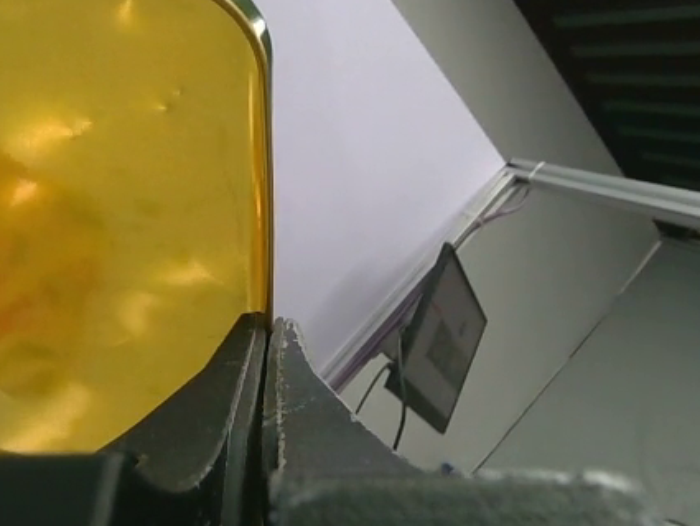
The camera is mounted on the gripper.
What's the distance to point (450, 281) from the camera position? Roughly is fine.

0.9 m

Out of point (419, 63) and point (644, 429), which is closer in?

point (419, 63)

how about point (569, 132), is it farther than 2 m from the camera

yes

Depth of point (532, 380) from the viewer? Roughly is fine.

2.8 m

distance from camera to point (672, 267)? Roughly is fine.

2.9 m

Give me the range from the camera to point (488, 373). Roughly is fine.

2.7 m

